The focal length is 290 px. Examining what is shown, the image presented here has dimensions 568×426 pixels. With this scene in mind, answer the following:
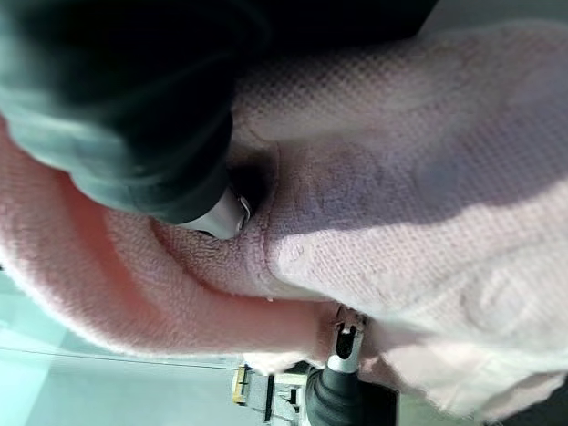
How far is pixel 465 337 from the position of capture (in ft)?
0.321

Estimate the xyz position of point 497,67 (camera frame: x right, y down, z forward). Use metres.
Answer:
(0.060, -0.041, 0.087)

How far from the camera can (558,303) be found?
0.323ft

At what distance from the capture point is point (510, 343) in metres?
0.100

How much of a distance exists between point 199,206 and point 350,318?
13.3cm

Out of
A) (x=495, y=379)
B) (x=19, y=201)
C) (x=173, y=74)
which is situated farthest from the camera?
(x=495, y=379)

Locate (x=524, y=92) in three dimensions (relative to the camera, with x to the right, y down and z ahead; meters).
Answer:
(0.070, -0.035, 0.090)

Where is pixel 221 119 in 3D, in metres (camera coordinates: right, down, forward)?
(-0.017, -0.024, 0.076)

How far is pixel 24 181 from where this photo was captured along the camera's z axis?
7.8cm

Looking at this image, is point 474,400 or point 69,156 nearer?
point 69,156

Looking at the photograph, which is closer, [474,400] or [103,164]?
[103,164]

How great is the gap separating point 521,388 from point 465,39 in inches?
6.96

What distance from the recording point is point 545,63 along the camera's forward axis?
0.084m

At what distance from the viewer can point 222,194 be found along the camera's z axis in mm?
81

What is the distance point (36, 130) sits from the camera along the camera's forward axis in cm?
5.5

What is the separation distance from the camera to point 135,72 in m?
0.048

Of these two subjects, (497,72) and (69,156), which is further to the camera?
(497,72)

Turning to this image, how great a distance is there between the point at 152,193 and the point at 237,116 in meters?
0.030

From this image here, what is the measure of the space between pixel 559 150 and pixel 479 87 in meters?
0.032

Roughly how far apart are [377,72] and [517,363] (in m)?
0.119

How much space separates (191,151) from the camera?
0.215 ft

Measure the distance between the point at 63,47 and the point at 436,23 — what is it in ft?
0.320

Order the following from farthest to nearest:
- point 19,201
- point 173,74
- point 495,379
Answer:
point 495,379, point 19,201, point 173,74
